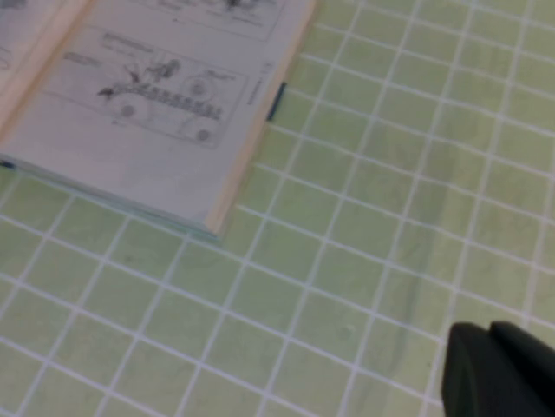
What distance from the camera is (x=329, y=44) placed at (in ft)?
1.554

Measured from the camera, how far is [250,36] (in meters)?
0.457

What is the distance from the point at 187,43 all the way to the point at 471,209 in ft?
0.889

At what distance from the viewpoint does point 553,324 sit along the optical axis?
36.4 centimetres

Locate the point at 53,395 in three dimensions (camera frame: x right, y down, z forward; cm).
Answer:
(-14.8, 11.7, 35.2)

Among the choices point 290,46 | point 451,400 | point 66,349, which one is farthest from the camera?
point 290,46

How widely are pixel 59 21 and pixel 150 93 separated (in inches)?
3.70

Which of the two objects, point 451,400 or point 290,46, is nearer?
point 451,400

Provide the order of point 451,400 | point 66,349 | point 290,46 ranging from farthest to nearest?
point 290,46 > point 66,349 > point 451,400

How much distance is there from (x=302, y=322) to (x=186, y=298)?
0.276 feet

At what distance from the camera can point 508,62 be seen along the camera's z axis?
464 millimetres

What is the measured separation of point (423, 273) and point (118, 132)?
25.5 centimetres

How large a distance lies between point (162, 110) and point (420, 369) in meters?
0.273

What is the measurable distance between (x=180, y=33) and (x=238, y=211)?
17.2 centimetres

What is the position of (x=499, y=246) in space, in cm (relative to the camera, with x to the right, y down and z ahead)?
(16.5, 1.9, 38.9)

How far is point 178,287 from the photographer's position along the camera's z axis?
38.1cm

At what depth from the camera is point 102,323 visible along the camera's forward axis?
370mm

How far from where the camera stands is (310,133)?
43.4cm

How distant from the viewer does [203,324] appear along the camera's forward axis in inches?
14.56

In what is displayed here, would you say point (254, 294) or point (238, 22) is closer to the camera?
point (254, 294)

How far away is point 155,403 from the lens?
0.349m

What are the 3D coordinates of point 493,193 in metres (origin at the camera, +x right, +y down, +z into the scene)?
(0.168, -0.021, 0.408)

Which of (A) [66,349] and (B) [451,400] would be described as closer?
(B) [451,400]
